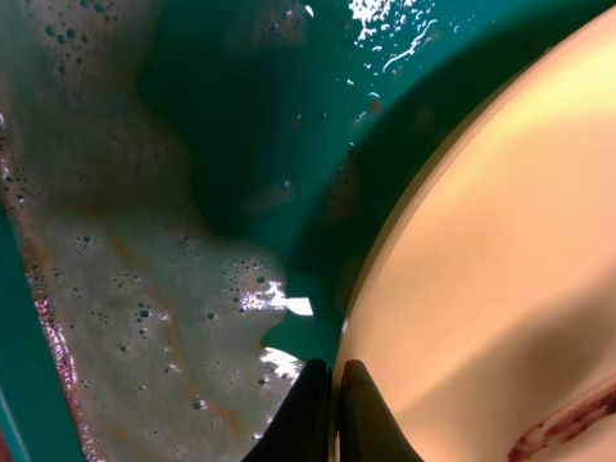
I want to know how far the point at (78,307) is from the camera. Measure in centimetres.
11.6

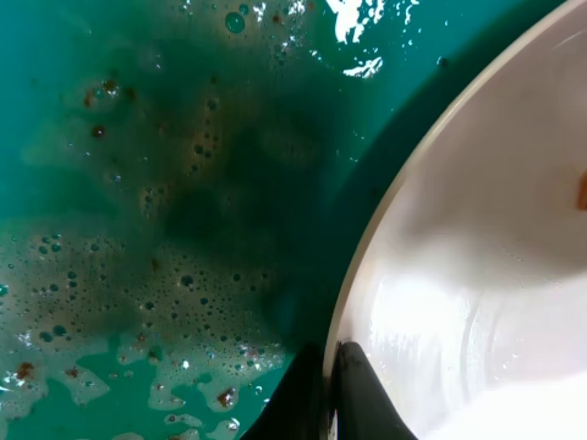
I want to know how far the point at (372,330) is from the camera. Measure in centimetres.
9.8

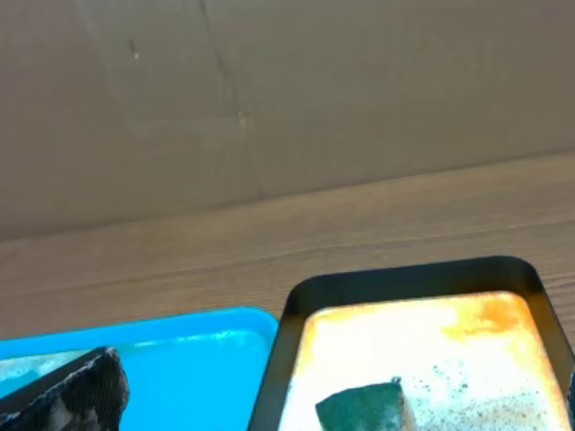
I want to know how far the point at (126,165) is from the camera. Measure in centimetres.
67.3

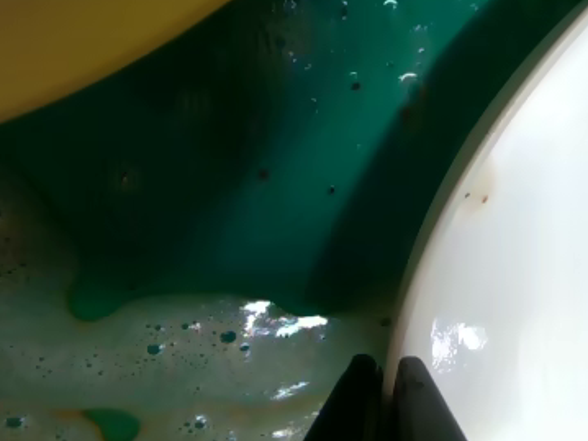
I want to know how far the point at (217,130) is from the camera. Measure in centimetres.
8.6

